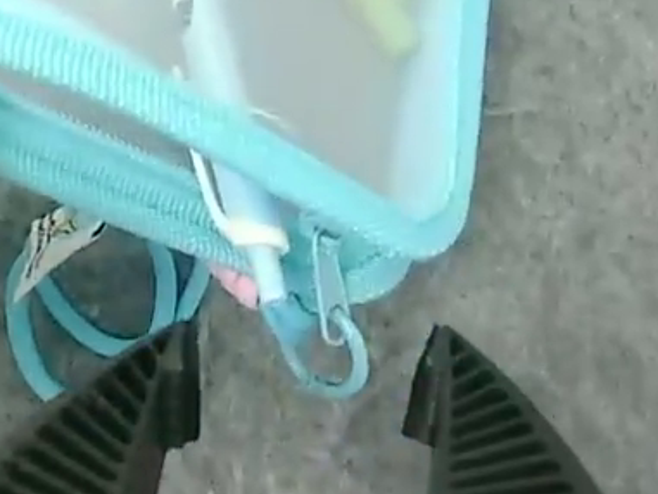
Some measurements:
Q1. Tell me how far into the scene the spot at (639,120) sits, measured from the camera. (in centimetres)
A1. 25.4 centimetres

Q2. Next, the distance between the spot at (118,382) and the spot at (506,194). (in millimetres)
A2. 162 millimetres

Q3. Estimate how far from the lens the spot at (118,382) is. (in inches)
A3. 4.4 inches

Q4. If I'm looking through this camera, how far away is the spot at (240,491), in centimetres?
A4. 21.7 centimetres

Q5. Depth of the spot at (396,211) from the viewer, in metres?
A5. 0.160 metres

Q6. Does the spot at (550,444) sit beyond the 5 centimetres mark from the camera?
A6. Yep

